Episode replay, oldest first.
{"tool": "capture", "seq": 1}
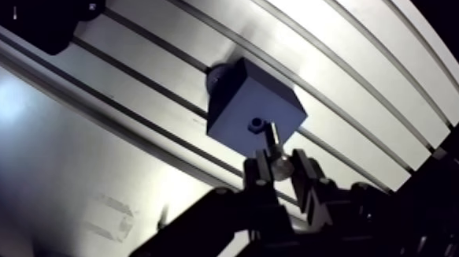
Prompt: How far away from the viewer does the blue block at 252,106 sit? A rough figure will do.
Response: ~29 centimeters

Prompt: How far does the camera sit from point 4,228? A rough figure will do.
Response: ~46 centimeters

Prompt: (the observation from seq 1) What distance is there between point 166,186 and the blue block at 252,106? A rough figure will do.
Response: ~19 centimeters

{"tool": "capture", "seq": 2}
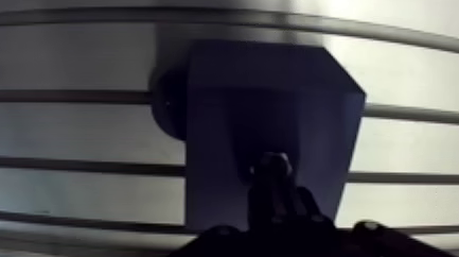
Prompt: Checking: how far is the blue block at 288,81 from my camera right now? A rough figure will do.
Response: ~17 centimeters

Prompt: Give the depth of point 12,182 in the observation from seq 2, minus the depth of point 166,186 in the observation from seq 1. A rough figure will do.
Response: -15 centimeters

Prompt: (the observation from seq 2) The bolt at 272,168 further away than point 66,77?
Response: no

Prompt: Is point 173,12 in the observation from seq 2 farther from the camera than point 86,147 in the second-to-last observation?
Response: no

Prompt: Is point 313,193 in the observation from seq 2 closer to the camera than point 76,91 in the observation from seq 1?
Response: yes

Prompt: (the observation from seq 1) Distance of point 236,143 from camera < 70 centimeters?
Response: yes

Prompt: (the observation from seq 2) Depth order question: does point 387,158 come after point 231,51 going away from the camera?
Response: yes

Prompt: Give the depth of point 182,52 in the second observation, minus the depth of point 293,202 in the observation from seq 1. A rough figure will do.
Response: -23 centimeters

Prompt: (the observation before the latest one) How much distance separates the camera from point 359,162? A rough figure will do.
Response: ~41 centimeters

